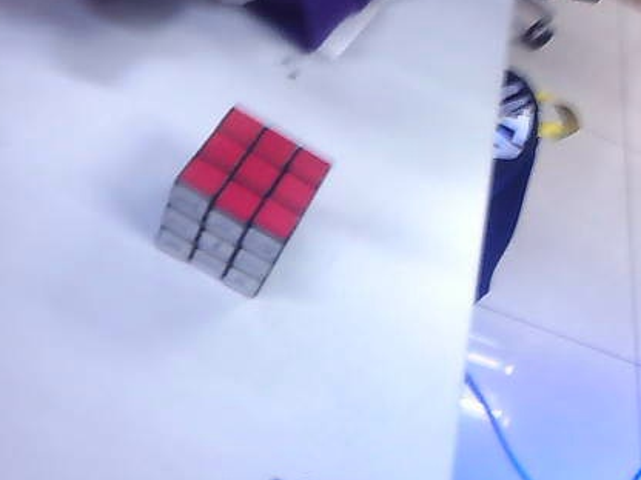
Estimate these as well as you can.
1. Give me a length estimate for the cube. Answer in cm. Round it.
8
2. What would you say the width of the cube is? Answer in cm. Round it.
6
3. How far away does the cube sit from the point where this was shot? Answer in cm. Round it.
32
